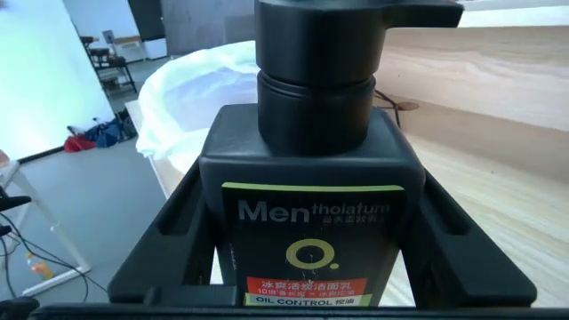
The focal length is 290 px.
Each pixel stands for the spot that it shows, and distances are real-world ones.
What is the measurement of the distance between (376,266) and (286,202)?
0.041 m

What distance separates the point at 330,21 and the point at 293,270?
0.075m

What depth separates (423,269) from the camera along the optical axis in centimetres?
8.1

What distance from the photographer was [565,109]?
0.359 metres

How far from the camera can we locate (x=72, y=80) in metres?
2.930

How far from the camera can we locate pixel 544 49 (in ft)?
1.144

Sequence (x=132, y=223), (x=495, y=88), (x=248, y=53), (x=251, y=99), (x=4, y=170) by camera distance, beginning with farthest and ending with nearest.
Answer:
1. (x=132, y=223)
2. (x=4, y=170)
3. (x=251, y=99)
4. (x=248, y=53)
5. (x=495, y=88)

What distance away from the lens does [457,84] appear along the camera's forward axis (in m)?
0.478

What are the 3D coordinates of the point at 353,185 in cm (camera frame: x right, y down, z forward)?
(1.9, 0.7, 7.8)

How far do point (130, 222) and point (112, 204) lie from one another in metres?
0.343

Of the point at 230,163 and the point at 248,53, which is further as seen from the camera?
the point at 248,53

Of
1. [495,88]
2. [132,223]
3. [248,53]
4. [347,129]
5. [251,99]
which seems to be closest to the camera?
[347,129]

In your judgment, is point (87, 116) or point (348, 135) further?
point (87, 116)

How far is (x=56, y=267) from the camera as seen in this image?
1554 mm

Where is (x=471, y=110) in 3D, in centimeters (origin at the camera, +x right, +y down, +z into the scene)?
(31.2, -8.0, 47.6)

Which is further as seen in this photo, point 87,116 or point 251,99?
point 87,116

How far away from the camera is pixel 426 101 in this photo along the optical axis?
0.555m

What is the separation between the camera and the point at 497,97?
1.404 ft

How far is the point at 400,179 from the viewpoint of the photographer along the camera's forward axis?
0.255 ft

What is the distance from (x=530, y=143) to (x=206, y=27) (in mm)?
843

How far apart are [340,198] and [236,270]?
1.78 inches

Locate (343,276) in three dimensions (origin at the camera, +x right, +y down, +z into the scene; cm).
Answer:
(2.0, 4.0, 9.7)

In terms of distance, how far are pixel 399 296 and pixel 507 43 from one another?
366 mm
